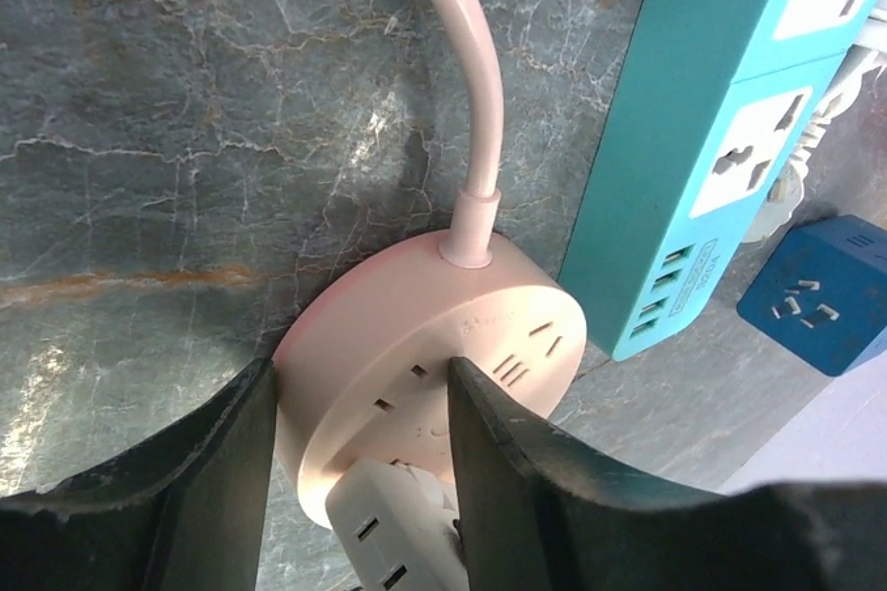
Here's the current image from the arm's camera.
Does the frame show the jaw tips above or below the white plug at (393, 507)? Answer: Above
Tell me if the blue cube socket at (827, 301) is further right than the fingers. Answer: Yes
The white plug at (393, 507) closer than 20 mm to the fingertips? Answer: No
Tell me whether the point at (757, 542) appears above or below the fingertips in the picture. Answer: Below
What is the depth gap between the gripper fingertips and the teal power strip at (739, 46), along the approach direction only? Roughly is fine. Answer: 44 mm
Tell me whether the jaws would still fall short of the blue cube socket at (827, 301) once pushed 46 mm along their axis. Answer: Yes
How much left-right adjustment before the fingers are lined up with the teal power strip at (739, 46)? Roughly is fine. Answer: Right: 87 mm
